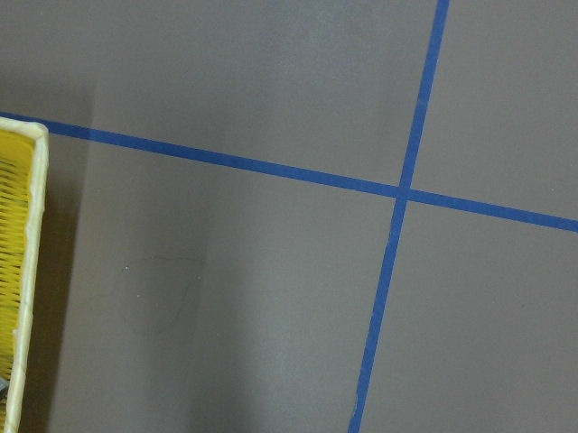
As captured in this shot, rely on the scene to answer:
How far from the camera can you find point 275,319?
1.209 ft

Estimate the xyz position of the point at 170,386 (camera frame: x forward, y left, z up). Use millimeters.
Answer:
(369, 105, -152)

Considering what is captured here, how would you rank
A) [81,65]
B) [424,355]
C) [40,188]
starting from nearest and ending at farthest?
[40,188] < [81,65] < [424,355]

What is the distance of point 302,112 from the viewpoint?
1.174 ft

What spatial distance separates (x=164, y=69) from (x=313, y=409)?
0.33 meters

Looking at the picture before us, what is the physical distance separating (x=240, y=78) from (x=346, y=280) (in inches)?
7.80

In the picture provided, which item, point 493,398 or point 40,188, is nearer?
point 40,188

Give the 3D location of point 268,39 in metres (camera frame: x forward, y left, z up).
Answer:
(0.354, 0.017, 0.150)

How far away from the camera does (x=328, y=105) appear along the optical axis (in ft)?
1.18

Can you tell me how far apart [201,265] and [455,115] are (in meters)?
0.26

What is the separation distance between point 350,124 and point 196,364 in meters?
0.25

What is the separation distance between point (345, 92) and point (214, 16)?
0.419ft

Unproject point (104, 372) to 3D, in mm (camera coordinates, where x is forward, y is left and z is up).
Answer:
(366, 163, -138)

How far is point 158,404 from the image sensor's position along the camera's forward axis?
0.37 m

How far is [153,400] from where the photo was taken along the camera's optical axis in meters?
0.37

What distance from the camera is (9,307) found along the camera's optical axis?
0.35 meters

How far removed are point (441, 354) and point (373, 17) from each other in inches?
11.90

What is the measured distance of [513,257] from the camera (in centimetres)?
37.0

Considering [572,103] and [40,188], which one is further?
[572,103]

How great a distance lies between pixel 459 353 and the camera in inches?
14.75

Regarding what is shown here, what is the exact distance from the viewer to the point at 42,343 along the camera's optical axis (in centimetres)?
36.2

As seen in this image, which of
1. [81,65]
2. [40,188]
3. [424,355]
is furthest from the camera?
[424,355]
